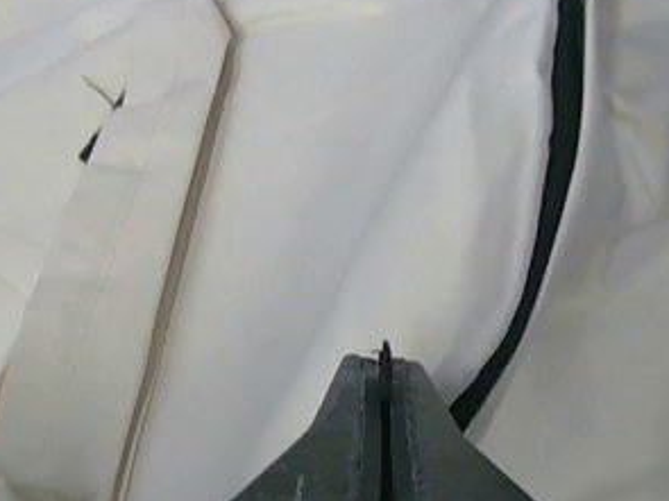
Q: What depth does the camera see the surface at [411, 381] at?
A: Maybe 13 cm.
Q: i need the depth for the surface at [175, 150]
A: 34 cm from the camera.
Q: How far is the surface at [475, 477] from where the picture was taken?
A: Maybe 9 cm.
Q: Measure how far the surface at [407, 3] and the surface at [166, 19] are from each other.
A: Somewhere around 11 cm.
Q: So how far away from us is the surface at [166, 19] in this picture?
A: Looks like 37 cm.
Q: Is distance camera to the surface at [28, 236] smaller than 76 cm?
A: Yes
